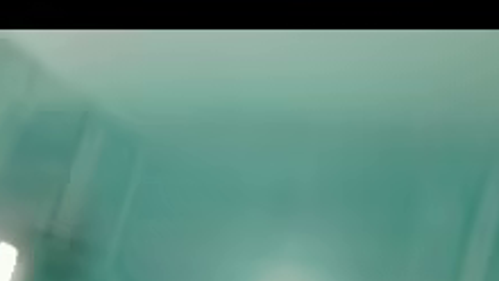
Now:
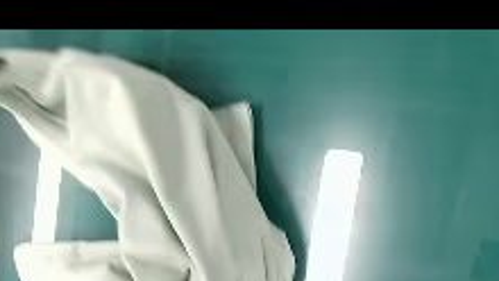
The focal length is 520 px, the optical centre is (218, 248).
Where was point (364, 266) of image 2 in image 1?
out of view
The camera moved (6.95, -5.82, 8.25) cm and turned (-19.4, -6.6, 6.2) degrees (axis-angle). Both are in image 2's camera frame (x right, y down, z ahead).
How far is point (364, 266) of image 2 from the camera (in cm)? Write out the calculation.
In image 1: out of view, so can't triangulate
Estimated depth ≈ 40.0 cm
